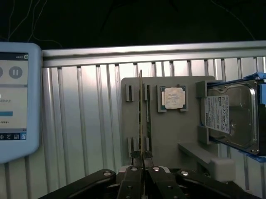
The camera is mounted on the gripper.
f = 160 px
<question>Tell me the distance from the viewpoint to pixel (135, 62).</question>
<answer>355 millimetres</answer>
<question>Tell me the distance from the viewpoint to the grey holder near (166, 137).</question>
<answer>348 millimetres</answer>
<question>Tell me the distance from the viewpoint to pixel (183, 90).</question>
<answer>341 millimetres</answer>
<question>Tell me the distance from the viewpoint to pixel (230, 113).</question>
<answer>253 millimetres</answer>
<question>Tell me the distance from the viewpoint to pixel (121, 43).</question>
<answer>1167 millimetres</answer>
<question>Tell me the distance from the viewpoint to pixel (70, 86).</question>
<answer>342 millimetres</answer>
